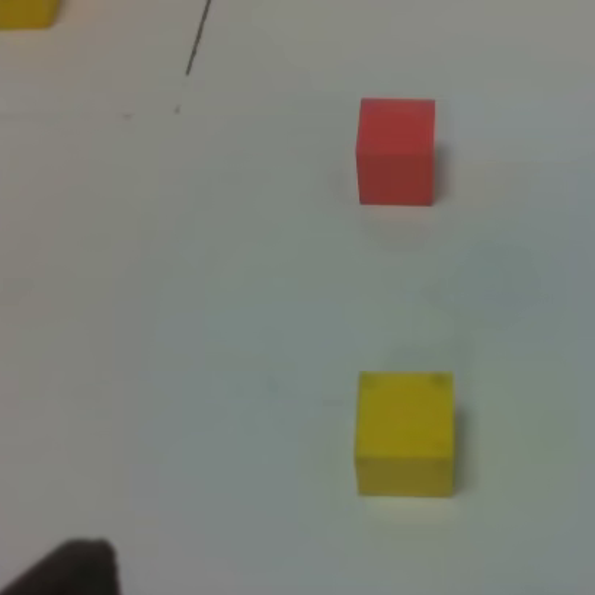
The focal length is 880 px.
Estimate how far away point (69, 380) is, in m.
0.416
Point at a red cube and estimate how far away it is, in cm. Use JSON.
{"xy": [394, 152], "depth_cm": 44.7}
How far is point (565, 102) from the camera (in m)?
0.531
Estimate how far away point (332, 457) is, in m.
0.391
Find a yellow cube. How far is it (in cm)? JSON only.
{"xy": [405, 432], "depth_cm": 35.3}
